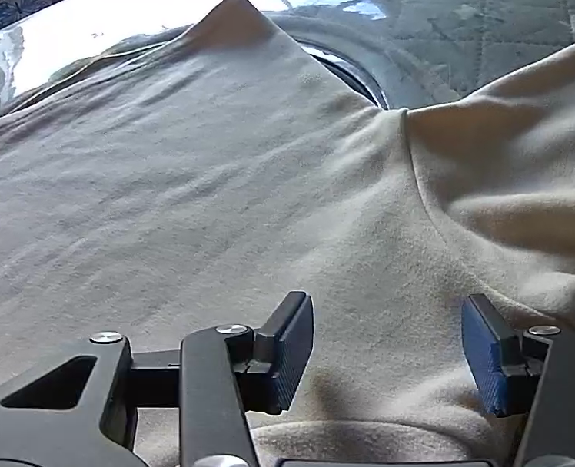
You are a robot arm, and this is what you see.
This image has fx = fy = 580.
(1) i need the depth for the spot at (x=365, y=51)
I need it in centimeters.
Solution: Looks like 31.9 centimetres.
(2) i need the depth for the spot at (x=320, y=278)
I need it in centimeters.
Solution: Looks like 20.2 centimetres.
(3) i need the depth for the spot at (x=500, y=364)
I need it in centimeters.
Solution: Looks like 9.9 centimetres.
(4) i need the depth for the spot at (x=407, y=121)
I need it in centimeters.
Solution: Looks like 23.0 centimetres.
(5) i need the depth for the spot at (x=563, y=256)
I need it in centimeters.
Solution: Looks like 17.8 centimetres.
